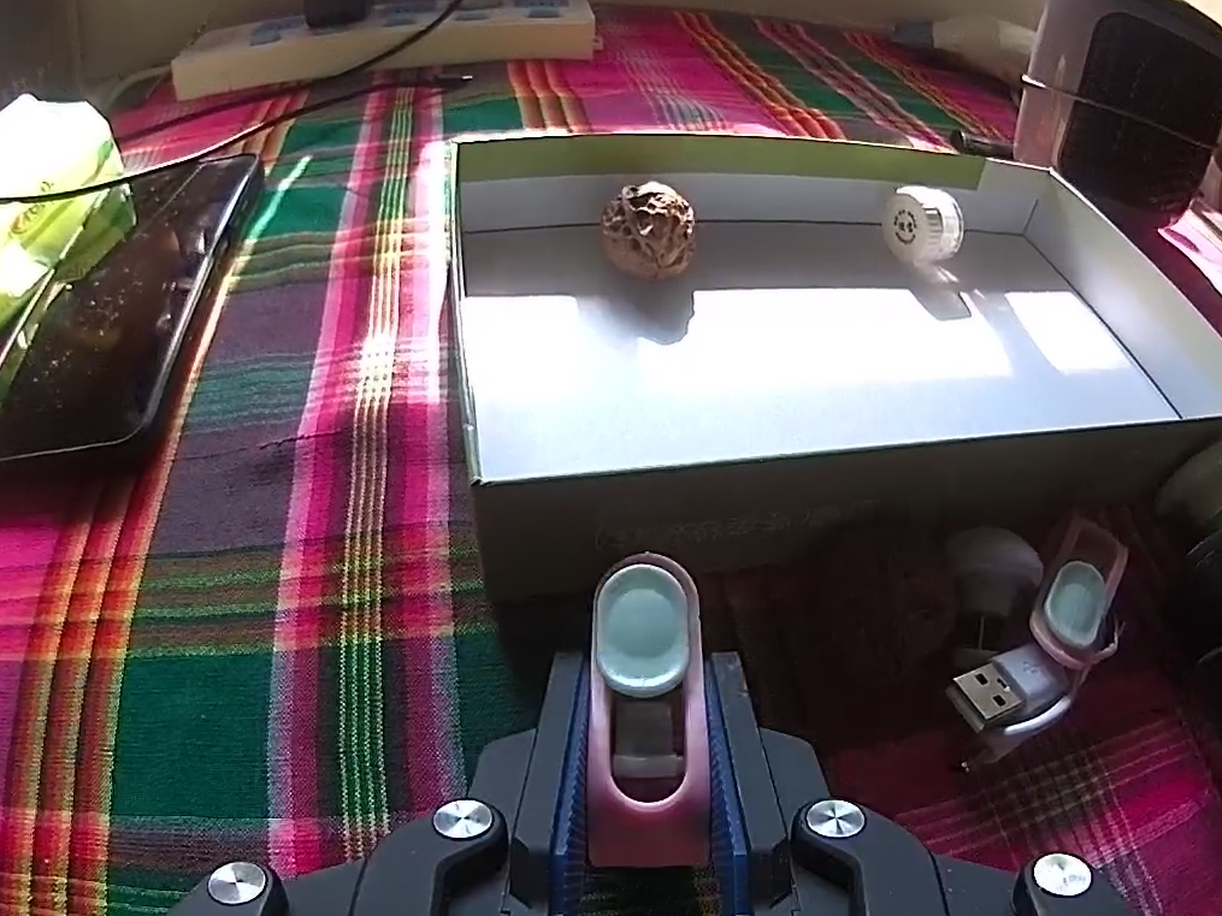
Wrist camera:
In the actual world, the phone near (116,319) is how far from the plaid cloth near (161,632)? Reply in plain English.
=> Best guess: 112 mm.
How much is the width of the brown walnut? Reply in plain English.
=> Just about 28 mm.
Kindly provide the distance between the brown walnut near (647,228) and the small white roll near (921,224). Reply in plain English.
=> ~101 mm
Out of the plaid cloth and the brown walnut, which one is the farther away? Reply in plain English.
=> The brown walnut is farther.
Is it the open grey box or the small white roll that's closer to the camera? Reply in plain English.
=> Pretty sure it's the open grey box.
